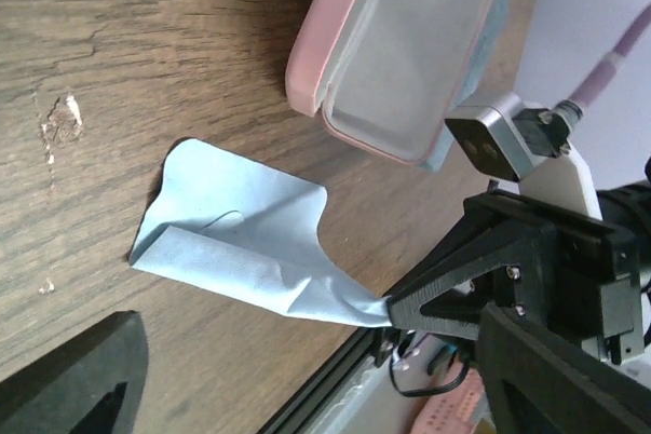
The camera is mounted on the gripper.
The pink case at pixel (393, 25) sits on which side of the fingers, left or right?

Right.

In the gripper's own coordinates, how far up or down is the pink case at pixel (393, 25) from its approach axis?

Up: 2.0 in.

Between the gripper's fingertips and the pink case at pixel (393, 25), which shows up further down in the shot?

The gripper's fingertips.

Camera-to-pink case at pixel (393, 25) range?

~9.8 in.

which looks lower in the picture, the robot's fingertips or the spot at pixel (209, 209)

The robot's fingertips.

